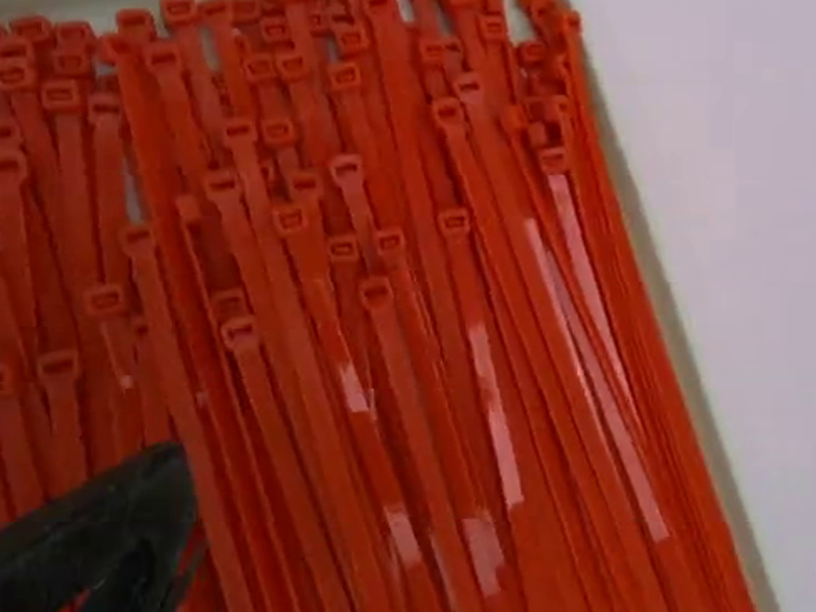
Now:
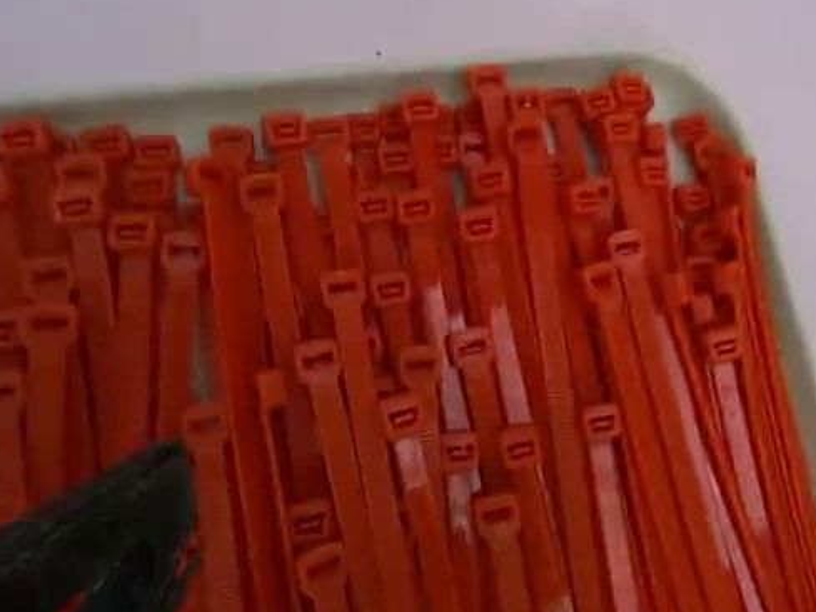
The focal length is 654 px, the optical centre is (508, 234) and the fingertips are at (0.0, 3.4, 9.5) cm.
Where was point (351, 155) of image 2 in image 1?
[238, 30]
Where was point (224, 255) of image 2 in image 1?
[138, 110]
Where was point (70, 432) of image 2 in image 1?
[34, 247]
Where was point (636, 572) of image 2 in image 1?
[491, 337]
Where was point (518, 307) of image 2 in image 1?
[382, 139]
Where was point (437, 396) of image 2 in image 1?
[321, 207]
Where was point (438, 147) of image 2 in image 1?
[309, 18]
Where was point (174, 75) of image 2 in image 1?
out of view
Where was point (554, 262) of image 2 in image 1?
[410, 103]
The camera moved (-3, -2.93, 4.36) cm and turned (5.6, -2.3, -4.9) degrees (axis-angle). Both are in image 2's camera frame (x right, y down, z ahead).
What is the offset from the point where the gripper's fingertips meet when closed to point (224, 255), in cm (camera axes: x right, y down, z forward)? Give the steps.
Same point in image 1: (138, 110)
Lens distortion: small
Without the rotation = (138, 110) rotated by (-5.6, 2.3, 4.9) degrees = (186, 148)
Shift in y = 148 - 255 = -107 px
Pixels from centre = 148 - 234 = -86 px
Depth = (focal length * move down - pixels from centre * move ahead) / shift = (654 * (-2.93) - (-86) * 4.36) / (-107) = (-1916.22 - (-374.96)) / (-107) = -1541.26 / (-107) = 14.4 cm
Right of the camera = (x - centre x) * depth / focal length = (224 - 508) * 14.4 / 654 = -6.3 cm
Down from the camera = (y - centre y) * depth / focal length = (255 - 234) * 14.4 / 654 = 0.5 cm
From the fingertips = (right, down, depth) - fingertips = (-6.3, 0.5, 14.4) - (0.0, 3.4, 9.5) = (-6.3, -2.9, 4.9) cm
Would closing now pinch that exact spot? no
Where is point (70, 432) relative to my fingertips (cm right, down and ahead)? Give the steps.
Same point in image 1: (34, 247)
Lens distortion: small
Without the rotation = (34, 247) rotated by (-5.6, 2.3, 4.9) degrees = (69, 271)
Shift in y = 271 - 432 = -161 px
Pixels from centre = 271 - 234 = 37 px
Depth = (focal length * move down - pixels from centre * move ahead) / shift = (654 * (-2.93) - 37 * 4.36) / (-161) = (-1916.22 - 161.32) / (-161) = -2077.54 / (-161) = 12.9 cm
Right of the camera: about -8.8 cm
Down from the camera: about 4.0 cm
From the fingertips = (right, down, depth) - fingertips = (-8.8, 4.0, 12.9) - (0.0, 3.4, 9.5) = (-8.8, 0.6, 3.4) cm
Would closing now pinch that exact spot? no
